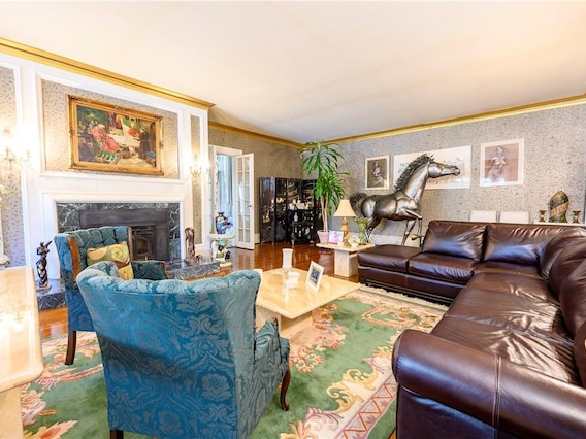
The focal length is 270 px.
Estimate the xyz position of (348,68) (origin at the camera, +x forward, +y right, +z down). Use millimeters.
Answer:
(3315, 668, -1822)

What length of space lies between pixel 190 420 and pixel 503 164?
5.87 meters

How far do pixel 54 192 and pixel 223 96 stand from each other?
2537 mm

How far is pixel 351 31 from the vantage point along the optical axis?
2581 mm

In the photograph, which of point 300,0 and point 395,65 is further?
point 395,65

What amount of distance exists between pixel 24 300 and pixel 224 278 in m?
0.96

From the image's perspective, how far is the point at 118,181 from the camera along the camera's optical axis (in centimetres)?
378

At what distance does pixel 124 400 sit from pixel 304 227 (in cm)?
615

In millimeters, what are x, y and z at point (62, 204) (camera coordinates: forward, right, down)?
(3332, -2784, -179)

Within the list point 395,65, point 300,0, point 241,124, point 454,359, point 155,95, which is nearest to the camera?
point 454,359

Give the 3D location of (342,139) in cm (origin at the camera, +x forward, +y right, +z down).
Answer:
(687, 123, -200)

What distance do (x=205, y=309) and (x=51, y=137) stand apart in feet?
12.4

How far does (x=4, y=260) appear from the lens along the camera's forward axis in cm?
238

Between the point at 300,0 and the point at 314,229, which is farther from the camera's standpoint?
the point at 314,229

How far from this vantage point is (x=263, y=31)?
2586 millimetres

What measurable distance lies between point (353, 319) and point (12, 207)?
383 centimetres

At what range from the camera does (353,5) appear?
223 cm

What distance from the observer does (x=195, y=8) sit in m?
2.30

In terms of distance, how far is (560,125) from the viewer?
4.32 meters

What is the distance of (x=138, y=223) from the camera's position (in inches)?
154

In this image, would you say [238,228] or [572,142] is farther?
[238,228]

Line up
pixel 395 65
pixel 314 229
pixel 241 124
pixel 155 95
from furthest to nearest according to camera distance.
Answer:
pixel 314 229 > pixel 241 124 > pixel 155 95 > pixel 395 65

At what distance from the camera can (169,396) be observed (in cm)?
101
